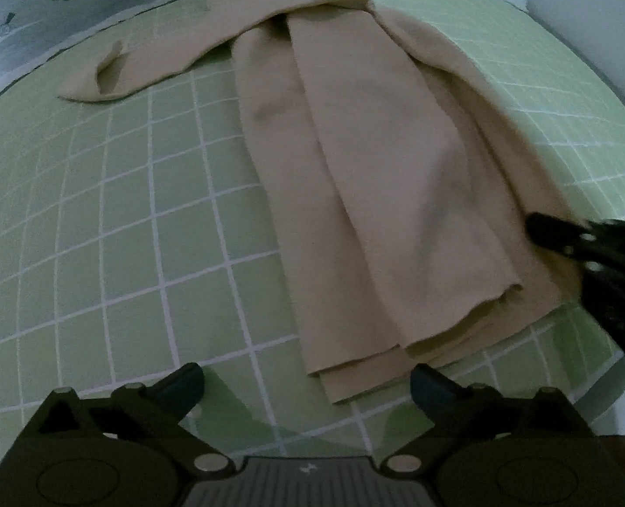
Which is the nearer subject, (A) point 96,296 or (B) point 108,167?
(A) point 96,296

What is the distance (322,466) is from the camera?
0.180ft

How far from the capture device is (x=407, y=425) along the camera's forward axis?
5.58 inches

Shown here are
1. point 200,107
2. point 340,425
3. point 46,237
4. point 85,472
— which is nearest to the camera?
point 85,472

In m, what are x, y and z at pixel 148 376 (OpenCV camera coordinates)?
(-0.087, 0.063, 0.147)

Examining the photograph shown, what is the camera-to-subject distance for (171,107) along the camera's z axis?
0.810ft

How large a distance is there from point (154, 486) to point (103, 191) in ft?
0.732

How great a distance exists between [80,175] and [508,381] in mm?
340

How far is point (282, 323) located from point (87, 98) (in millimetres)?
320

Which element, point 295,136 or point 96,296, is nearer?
point 96,296

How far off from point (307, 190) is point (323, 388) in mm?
115

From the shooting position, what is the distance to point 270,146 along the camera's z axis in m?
0.215

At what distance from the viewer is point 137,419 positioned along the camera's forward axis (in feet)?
0.231

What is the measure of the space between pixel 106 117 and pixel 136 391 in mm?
275

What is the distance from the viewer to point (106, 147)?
0.225m

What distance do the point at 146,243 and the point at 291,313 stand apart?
102 millimetres

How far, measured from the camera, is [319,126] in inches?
8.51

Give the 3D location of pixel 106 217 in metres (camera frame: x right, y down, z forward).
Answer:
(-0.143, -0.029, 0.193)

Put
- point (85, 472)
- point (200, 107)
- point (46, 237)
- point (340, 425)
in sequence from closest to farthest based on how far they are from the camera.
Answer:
point (85, 472) < point (340, 425) < point (46, 237) < point (200, 107)

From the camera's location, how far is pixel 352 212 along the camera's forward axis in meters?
0.182

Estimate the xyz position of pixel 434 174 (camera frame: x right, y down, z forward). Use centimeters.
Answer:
(7.6, -5.1, 18.9)

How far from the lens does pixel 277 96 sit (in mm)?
238

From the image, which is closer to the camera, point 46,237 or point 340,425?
point 340,425
